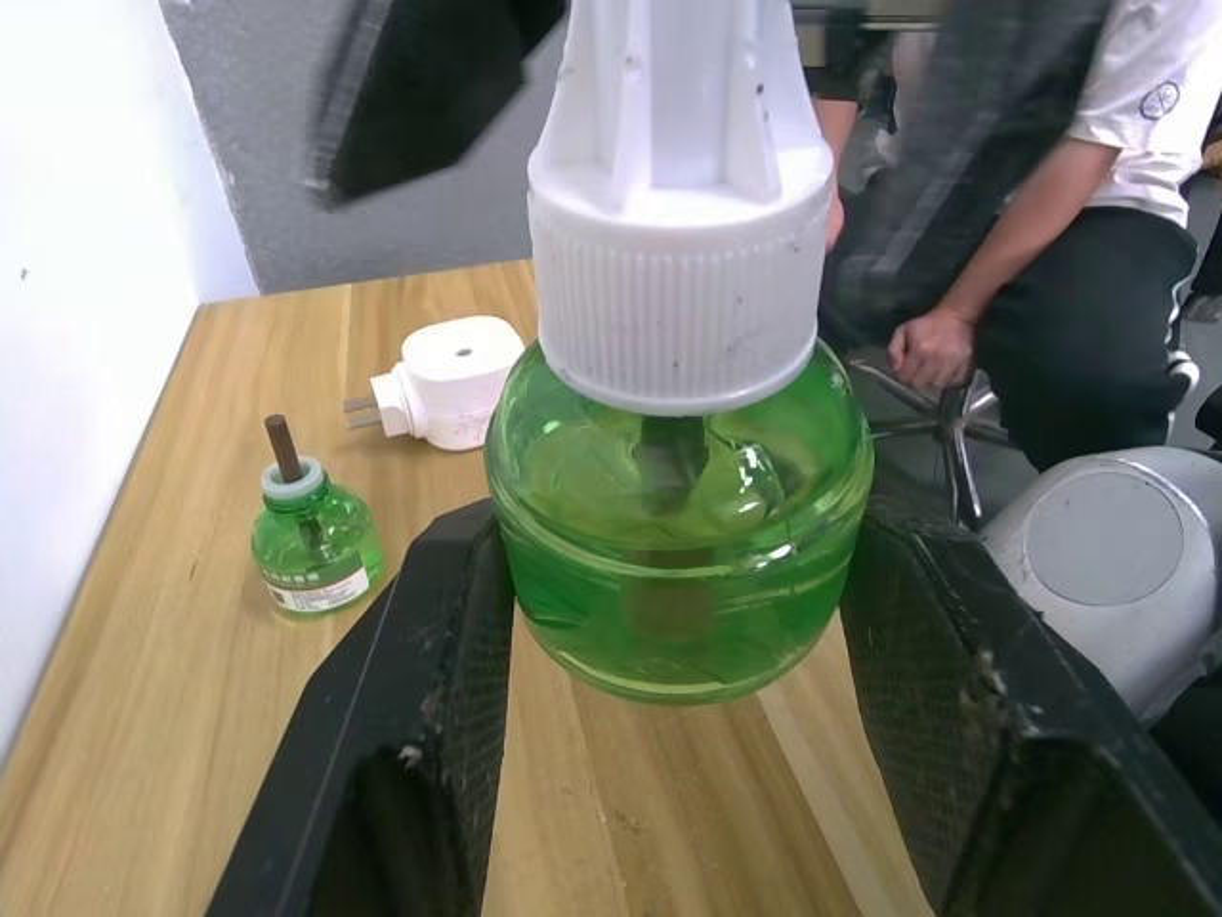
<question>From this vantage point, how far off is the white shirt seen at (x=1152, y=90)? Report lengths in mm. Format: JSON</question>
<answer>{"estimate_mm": 829}</answer>
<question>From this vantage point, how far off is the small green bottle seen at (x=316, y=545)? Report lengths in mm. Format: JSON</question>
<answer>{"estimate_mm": 263}</answer>
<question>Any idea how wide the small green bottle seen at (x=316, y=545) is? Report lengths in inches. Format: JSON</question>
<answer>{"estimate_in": 1.4}</answer>
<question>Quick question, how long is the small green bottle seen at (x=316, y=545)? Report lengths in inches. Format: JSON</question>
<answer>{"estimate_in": 2.9}</answer>
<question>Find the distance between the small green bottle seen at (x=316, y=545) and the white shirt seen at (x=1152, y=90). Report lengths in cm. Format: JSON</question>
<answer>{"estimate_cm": 101.5}</answer>
